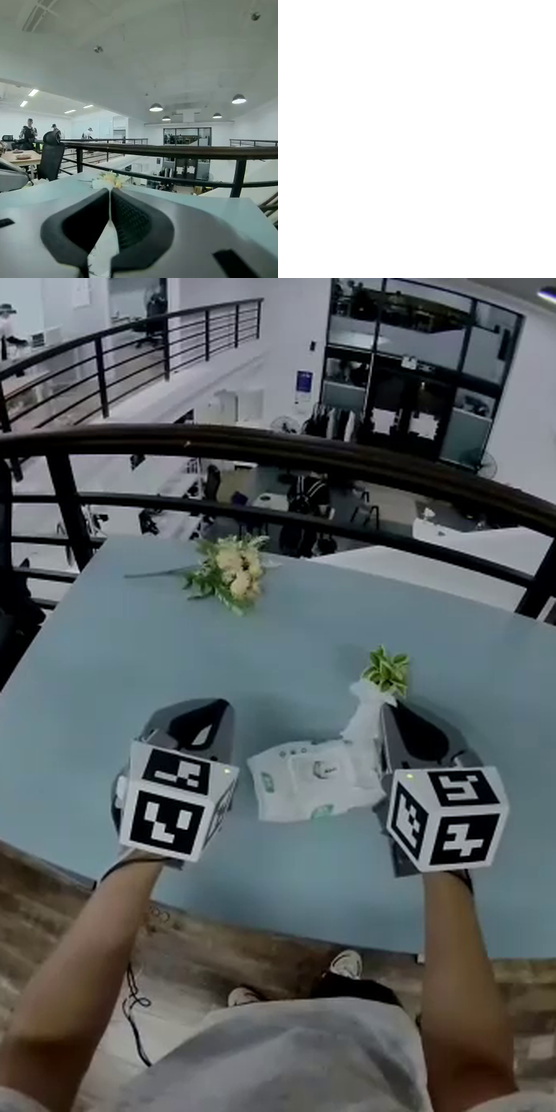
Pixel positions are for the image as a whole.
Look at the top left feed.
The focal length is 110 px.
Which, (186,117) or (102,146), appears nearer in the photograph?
(102,146)

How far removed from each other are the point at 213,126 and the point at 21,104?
10.135 meters

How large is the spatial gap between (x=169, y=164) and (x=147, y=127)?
311.1 cm

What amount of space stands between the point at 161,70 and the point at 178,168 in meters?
6.009

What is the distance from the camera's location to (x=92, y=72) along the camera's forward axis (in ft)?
9.098

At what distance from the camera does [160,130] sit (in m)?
6.435

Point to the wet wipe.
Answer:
(98, 246)

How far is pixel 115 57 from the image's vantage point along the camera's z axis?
9.008 ft

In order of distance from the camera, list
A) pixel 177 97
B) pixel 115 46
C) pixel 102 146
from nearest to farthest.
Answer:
pixel 102 146 < pixel 115 46 < pixel 177 97

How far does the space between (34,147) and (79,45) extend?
319.7 centimetres

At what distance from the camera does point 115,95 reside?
3969 mm

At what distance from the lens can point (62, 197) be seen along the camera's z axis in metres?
0.422

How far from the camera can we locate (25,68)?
1131 millimetres

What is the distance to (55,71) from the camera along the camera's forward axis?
5.763ft

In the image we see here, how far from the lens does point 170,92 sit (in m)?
5.000

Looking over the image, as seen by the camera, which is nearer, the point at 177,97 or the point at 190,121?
the point at 177,97

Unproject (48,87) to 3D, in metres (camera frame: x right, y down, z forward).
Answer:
(-1.920, -1.165, 1.696)

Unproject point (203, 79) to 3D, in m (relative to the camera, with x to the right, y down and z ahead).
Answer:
(2.610, -2.223, 3.805)
